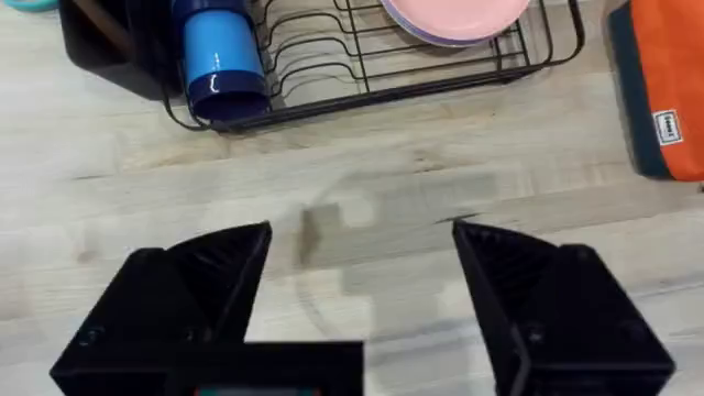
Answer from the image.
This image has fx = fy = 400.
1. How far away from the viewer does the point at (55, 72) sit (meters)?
0.437 meters
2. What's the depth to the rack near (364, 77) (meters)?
0.461 meters
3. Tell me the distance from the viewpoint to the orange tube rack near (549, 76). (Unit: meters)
Not in the image
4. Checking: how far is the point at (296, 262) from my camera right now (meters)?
0.441 meters
